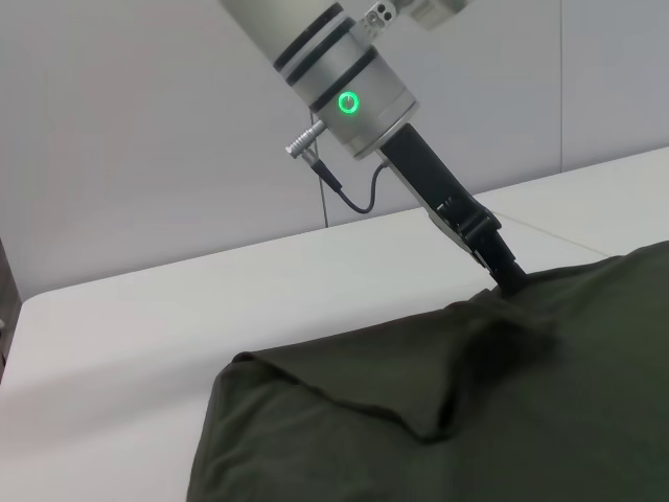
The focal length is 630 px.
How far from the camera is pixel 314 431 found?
0.425m

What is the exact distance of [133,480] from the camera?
1.374 feet

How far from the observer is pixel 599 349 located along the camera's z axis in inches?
19.02

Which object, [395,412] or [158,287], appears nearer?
[395,412]

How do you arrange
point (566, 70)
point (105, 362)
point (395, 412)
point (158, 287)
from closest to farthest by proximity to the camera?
point (395, 412), point (105, 362), point (158, 287), point (566, 70)

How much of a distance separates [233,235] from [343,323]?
1.010 feet

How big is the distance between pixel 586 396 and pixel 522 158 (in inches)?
23.76

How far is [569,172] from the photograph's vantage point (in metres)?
1.000

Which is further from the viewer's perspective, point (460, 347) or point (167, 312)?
point (167, 312)

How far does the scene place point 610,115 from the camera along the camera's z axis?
1004 mm

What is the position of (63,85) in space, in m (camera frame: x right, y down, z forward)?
(-0.315, -0.189, 0.724)

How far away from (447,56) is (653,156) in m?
0.394

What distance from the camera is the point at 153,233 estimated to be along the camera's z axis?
2.679ft

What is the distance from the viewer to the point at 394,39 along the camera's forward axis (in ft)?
2.761

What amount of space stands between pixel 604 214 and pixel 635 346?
34.7 centimetres

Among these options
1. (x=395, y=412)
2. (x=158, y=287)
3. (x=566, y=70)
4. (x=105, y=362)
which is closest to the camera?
(x=395, y=412)

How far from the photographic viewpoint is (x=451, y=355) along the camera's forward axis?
49.7 centimetres

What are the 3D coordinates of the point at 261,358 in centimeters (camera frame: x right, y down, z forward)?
(-6.5, 8.7, 51.9)

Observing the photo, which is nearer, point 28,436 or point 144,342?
point 28,436

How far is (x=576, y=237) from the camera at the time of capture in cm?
72.6

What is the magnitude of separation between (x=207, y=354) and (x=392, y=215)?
40.8 centimetres

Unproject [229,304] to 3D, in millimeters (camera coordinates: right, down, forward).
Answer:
(-119, 56, 674)

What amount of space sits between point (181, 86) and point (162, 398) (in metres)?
0.413
